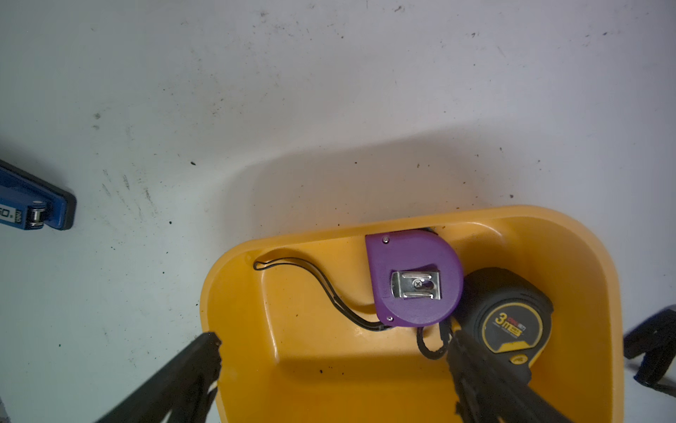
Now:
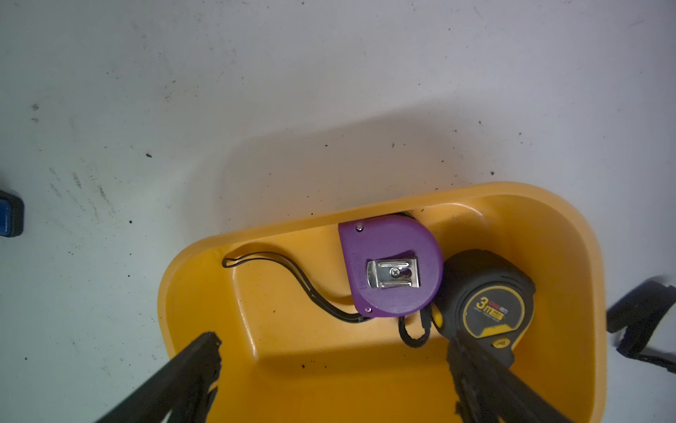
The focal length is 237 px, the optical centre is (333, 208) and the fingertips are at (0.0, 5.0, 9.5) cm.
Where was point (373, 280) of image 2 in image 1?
[396, 290]
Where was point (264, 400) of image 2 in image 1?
[283, 402]
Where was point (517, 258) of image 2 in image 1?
[535, 277]
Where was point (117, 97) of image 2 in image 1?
[169, 111]
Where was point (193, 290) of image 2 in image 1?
[228, 289]
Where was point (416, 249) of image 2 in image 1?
[439, 263]
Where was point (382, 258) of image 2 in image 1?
[406, 269]
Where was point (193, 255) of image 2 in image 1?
[236, 256]
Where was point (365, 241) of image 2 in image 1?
[390, 252]
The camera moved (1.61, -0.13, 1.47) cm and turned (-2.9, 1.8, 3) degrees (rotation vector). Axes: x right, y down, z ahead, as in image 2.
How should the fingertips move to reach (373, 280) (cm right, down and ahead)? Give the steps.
In image 1: (396, 290)
Lens distortion: small
Corrected for the turn = (396, 290) rotated by (2.9, -1.8, -3) degrees = (391, 273)
Parallax in x = 391 − 373 = 18 px
Pixels from centre = 391 − 333 = 58 px
Depth = (focal length × move right − pixels from centre × move ahead) ÷ parallax = (237 × 1.61 − 58 × 1.47) ÷ 18 = (381.57 − 85.26) ÷ 18 = 296.31 ÷ 18 = 16.5 cm
Right of the camera ≈ 2.7 cm
Down from the camera ≈ 4.7 cm
From the fingertips = (right, down, depth) − fingertips = (2.7, 4.7, 16.5) − (0.0, 5.0, 9.5) = (2.7, -0.3, 7.0) cm
Would the fingertips close on that exact spot? no
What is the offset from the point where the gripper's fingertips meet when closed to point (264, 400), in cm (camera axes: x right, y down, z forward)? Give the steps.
In image 1: (283, 402)
Lens distortion: small
Corrected for the turn = (283, 402) rotated by (2.9, -1.8, -3) degrees = (287, 386)
Parallax in x = 287 − 264 = 23 px
Pixels from centre = 287 − 333 = -46 px
Depth = (focal length × move right − pixels from centre × move ahead) ÷ parallax = (237 × 1.61 − (-46) × 1.47) ÷ 23 = (381.57 − (-67.62)) ÷ 23 = 449.19 ÷ 23 = 19.5 cm
Right of the camera ≈ -5.7 cm
Down from the camera ≈ 14.7 cm
From the fingertips = (right, down, depth) − fingertips = (-5.7, 14.7, 19.5) − (0.0, 5.0, 9.5) = (-5.7, 9.7, 10.0) cm
Would the fingertips close on that exact spot? no
